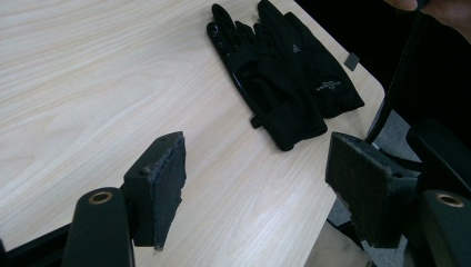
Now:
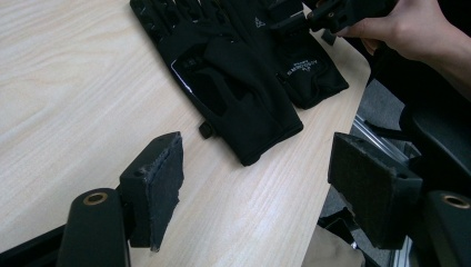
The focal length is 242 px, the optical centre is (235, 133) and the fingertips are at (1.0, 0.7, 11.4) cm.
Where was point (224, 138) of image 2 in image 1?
[268, 129]
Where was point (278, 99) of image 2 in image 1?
[309, 106]
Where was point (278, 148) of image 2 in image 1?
[306, 143]
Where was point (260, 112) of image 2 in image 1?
[295, 114]
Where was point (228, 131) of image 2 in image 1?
[271, 125]
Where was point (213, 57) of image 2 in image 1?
[263, 71]
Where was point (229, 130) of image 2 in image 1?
[272, 124]
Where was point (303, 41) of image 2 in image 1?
[330, 65]
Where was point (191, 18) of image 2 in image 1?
[248, 41]
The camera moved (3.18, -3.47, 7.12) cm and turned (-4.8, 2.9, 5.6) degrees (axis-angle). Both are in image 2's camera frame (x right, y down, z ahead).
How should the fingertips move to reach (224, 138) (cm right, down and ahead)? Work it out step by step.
Match in image 1: (268, 129)
Lens distortion: small
Corrected for the turn = (268, 129) rotated by (4.8, -2.9, -5.6) degrees = (254, 106)
Disparity in y = 106 - 138 = -32 px
Pixels from centre = 106 - 133 = -27 px
Depth = (focal length · move down - pixels from centre · move ahead) / disparity = (242 · (-3.47) - (-27) · 7.12) / (-32) = (-839.74 - (-192.24)) / (-32) = -647.5 / (-32) = 20.2 cm
Right of the camera = (x - centre x) · depth / focal length = (224 - 235) · 20.2 / 242 = -0.9 cm
Down from the camera = (y - centre y) · depth / focal length = (138 - 133) · 20.2 / 242 = 0.4 cm
From the fingertips = (right, down, depth) - fingertips = (-0.9, 0.4, 20.2) - (1.0, 0.7, 11.4) = (-1.9, -0.3, 8.8) cm
Between the fingers? no
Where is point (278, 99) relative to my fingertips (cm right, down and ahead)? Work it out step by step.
Match in image 1: (309, 106)
Lens distortion: small
Corrected for the turn = (309, 106) rotated by (4.8, -2.9, -5.6) degrees = (293, 79)
Disparity in y = 79 - 99 = -20 px
Pixels from centre = 79 - 133 = -54 px
Depth = (focal length · move down - pixels from centre · move ahead) / disparity = (242 · (-3.47) - (-54) · 7.12) / (-20) = (-839.74 - (-384.48)) / (-20) = -455.26 / (-20) = 22.8 cm
Right of the camera = (x - centre x) · depth / focal length = (278 - 235) · 22.8 / 242 = 4.1 cm
Down from the camera = (y - centre y) · depth / focal length = (99 - 133) · 22.8 / 242 = -3.2 cm
From the fingertips = (right, down, depth) - fingertips = (4.1, -3.2, 22.8) - (1.0, 0.7, 11.4) = (3.1, -3.9, 11.4) cm
Between the fingers? no
